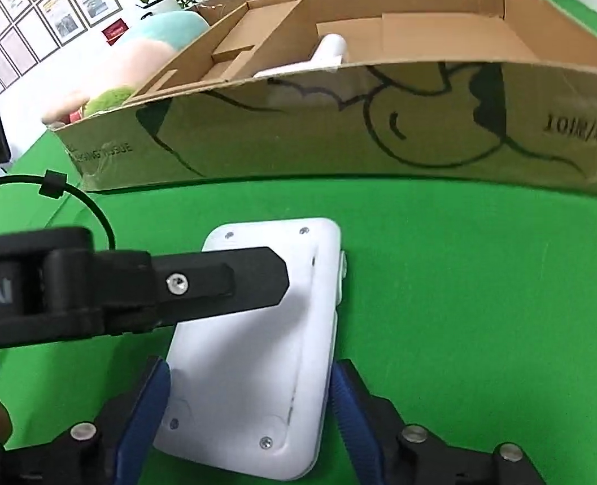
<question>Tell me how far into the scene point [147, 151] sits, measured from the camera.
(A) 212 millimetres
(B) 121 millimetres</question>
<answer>(A) 212 millimetres</answer>
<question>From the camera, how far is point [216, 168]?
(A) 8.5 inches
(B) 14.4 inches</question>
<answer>(A) 8.5 inches</answer>
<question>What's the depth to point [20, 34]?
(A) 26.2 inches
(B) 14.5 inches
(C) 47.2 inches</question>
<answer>(C) 47.2 inches</answer>
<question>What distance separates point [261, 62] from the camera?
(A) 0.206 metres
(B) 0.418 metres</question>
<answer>(A) 0.206 metres</answer>
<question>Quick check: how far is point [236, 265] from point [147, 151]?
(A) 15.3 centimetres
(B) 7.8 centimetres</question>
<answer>(A) 15.3 centimetres</answer>
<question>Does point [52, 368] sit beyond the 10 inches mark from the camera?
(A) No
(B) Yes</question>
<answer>(A) No</answer>
